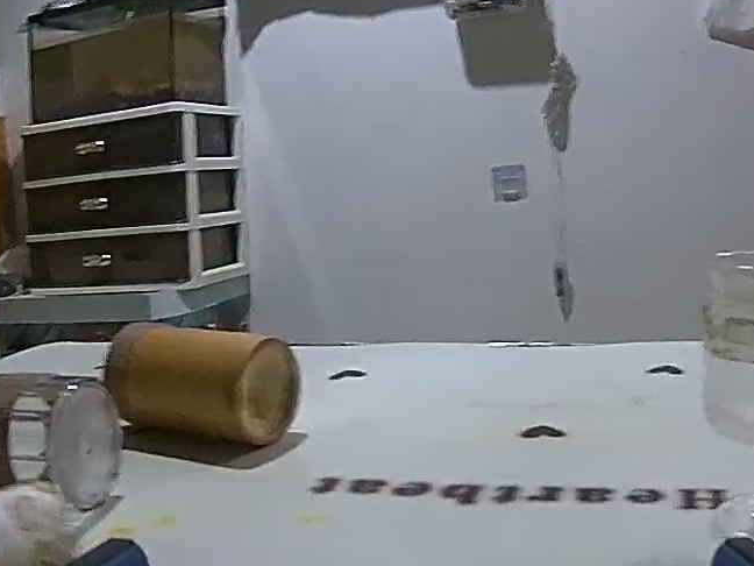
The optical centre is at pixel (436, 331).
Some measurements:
**Locate the brown cylinder in 3D relative to the camera. Output x, y, z in metres, where the axes are x right, y down, z forward.**
[-0.143, 0.033, 0.517]

